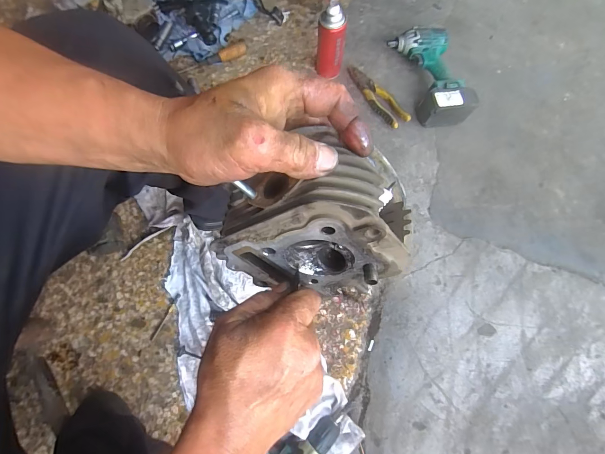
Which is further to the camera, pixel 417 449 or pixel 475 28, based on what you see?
pixel 475 28

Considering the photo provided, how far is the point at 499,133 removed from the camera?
0.81m

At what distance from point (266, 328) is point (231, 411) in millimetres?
55

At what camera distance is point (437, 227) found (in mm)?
724

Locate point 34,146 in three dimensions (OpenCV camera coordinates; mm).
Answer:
(-176, -53, 219)

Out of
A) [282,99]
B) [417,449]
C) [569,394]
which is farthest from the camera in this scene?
[569,394]

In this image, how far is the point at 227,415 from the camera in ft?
0.70

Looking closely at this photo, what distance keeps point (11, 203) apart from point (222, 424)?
248mm

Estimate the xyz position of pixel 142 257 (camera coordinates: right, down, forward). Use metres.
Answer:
(-0.330, 0.063, 0.690)

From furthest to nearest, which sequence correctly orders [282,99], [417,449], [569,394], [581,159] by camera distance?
[581,159] > [569,394] > [417,449] > [282,99]

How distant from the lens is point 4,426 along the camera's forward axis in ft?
0.96

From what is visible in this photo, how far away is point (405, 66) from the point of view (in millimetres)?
818

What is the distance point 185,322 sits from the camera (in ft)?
2.12

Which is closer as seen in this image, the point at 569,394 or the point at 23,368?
the point at 23,368

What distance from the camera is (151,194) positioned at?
0.72 meters

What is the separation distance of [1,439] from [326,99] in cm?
38.9

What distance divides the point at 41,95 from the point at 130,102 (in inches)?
2.07

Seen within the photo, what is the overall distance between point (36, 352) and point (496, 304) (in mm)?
886

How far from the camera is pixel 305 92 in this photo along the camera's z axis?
0.664ft

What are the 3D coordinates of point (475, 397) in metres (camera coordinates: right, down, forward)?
(0.331, 0.326, 0.653)

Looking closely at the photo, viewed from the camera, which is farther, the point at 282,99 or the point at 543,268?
the point at 543,268

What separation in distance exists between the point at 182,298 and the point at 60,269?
26.1 centimetres

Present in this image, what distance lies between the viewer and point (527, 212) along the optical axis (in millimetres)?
774
